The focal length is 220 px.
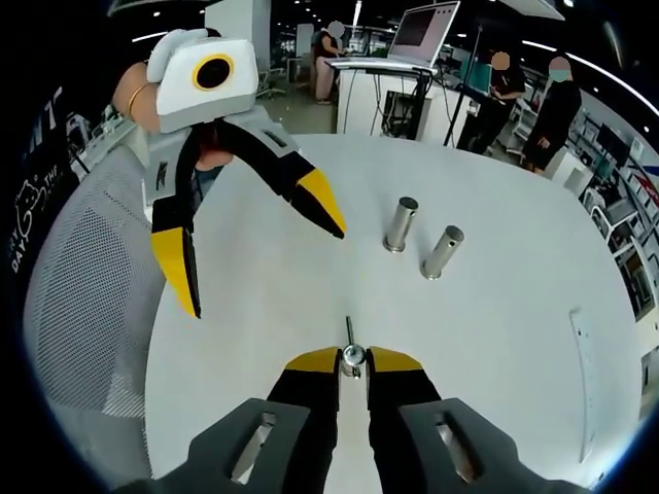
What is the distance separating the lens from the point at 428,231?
0.27 metres

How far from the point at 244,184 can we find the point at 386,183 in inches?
8.73

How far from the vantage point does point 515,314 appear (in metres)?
0.20

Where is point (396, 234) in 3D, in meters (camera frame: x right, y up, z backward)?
(0.056, 0.019, -0.222)

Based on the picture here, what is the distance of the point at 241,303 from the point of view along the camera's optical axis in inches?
7.62

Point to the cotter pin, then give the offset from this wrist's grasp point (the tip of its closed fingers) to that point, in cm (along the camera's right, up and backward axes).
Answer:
(347, 332), offset (0.0, -1.0, -6.0)

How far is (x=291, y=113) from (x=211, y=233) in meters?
3.04

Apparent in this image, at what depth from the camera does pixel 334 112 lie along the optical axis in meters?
2.59

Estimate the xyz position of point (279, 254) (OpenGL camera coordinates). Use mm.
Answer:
(-69, -2, -231)

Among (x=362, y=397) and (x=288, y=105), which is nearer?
(x=362, y=397)

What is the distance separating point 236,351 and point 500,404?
26.6cm

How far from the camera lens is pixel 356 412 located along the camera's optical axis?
142mm

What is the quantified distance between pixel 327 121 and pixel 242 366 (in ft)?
9.09

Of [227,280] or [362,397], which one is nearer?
[362,397]

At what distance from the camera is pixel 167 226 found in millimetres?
87

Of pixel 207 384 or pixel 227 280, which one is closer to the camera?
pixel 207 384

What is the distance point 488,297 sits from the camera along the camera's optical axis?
8.29 inches

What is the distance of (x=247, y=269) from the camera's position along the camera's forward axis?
21.7 cm
